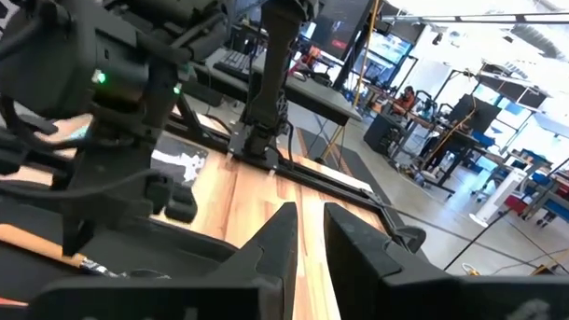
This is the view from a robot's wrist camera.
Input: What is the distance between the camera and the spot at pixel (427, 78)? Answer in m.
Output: Approximately 5.273 m
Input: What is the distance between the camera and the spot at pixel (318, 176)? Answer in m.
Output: Approximately 0.817 m
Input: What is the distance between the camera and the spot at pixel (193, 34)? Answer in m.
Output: Approximately 0.248 m
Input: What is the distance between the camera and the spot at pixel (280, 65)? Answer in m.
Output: Approximately 0.559 m
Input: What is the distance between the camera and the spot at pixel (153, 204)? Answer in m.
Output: Approximately 0.247 m
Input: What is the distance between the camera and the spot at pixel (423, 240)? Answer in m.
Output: Approximately 0.724 m
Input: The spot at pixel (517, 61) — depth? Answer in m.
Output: Approximately 4.800 m
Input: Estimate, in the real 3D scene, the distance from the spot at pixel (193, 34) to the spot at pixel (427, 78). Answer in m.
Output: Approximately 5.809 m
